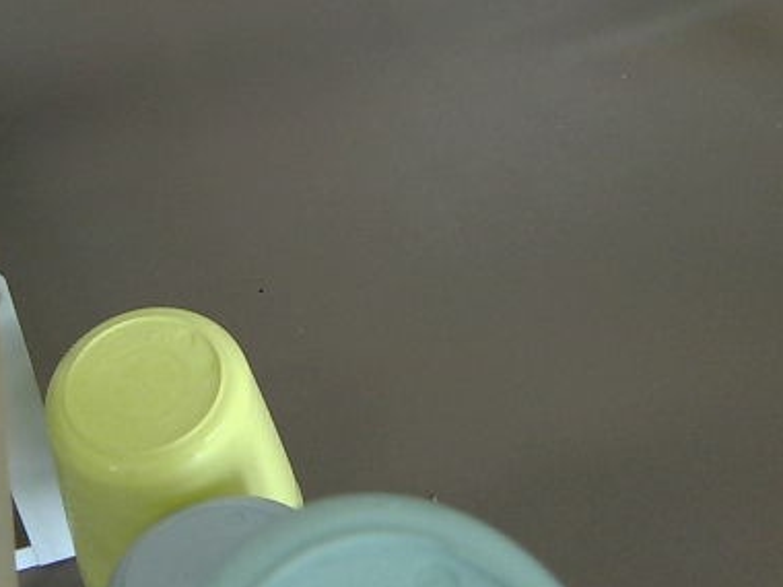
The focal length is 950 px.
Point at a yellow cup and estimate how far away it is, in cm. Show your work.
Pixel: (159, 419)
Edges: (62, 483), (257, 386)
Apparent span = √((257 - 62)² + (483 - 386)²) = 218 px
Actual span ≈ 5.8 cm
Depth = focal length × actual span / apparent span = 950 × 5.8 / 218 = 25.3 cm
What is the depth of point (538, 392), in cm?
44.0
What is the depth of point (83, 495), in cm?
25.3
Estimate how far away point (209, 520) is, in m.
0.24
